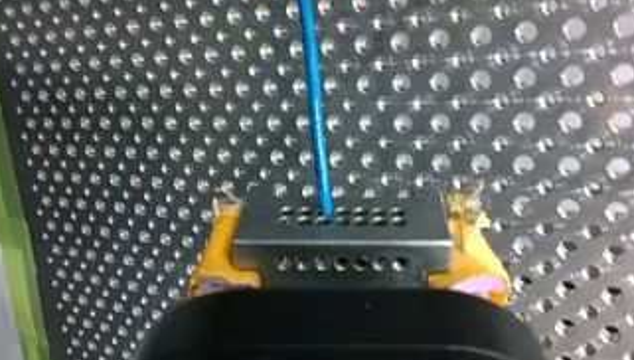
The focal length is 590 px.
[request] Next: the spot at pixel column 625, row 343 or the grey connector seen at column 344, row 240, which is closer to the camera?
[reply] Between the grey connector seen at column 344, row 240 and the spot at pixel column 625, row 343, the nearer to the camera turns out to be the grey connector seen at column 344, row 240.
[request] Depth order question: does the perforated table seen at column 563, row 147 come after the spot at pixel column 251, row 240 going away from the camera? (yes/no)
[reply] Yes
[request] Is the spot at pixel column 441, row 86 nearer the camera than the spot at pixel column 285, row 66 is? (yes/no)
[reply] Yes
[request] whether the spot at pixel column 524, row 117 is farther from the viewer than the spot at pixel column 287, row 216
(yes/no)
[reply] Yes
